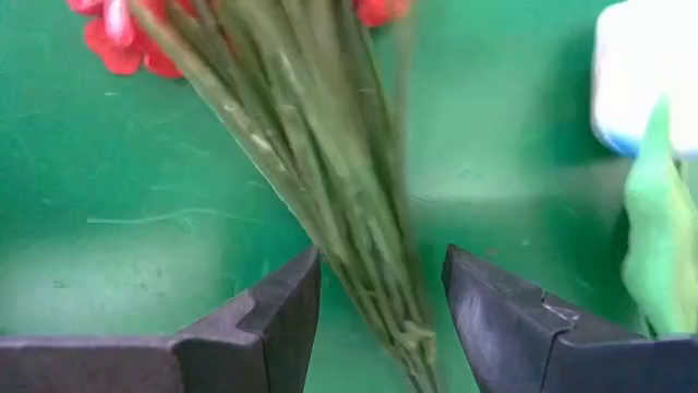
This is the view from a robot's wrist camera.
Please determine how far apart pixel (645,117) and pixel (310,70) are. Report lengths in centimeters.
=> 9.1 cm
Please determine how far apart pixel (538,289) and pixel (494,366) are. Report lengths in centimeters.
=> 1.9 cm
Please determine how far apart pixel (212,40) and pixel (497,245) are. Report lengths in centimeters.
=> 10.8 cm
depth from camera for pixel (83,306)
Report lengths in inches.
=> 4.5 in
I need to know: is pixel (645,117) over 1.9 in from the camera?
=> yes
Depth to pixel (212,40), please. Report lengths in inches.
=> 3.9 in
